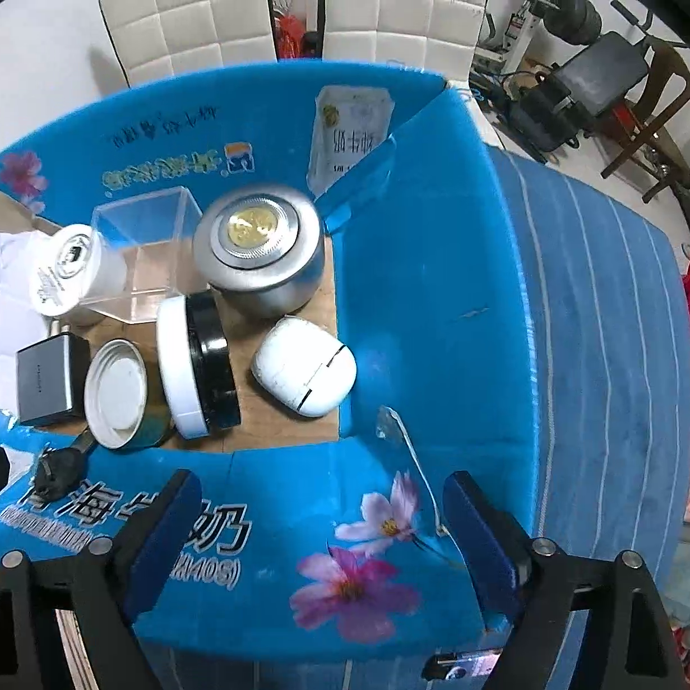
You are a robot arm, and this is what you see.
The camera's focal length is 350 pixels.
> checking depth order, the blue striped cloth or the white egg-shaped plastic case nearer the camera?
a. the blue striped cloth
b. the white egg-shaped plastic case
b.
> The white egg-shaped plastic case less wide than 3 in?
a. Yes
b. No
a.
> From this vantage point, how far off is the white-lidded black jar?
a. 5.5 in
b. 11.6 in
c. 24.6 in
a.
